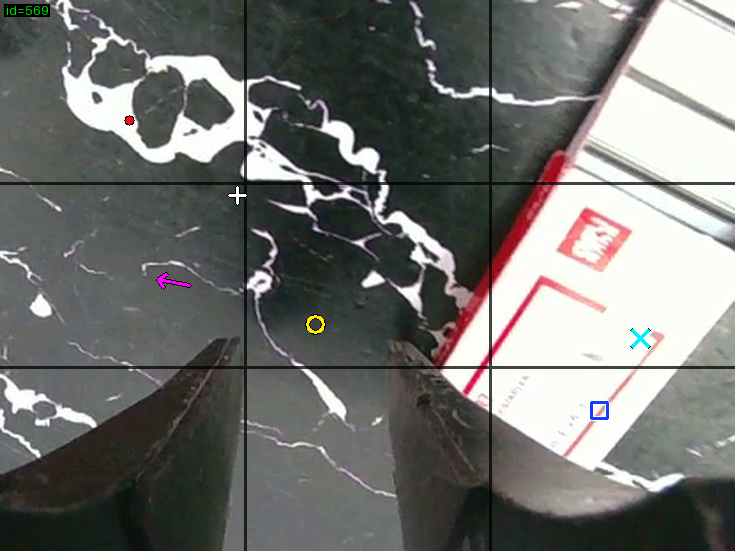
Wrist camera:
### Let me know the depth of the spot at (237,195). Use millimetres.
The spot at (237,195) lies at roughly 145 mm from the camera.

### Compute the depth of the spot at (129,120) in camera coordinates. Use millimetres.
The spot at (129,120) sits 141 mm from the camera.

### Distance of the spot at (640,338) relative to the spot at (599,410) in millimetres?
The straight-line distance between the spot at (599,410) and the spot at (640,338) is 18 mm.

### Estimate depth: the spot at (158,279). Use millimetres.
From the look of it, the spot at (158,279) is 157 mm from the camera.

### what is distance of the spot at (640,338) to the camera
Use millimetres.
From the look of it, the spot at (640,338) is 134 mm from the camera.

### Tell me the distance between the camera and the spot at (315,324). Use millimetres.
The distance between the camera and the spot at (315,324) comes out to 156 mm.

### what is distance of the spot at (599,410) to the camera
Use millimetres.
From where the picture was taken, the spot at (599,410) is about 142 mm away.

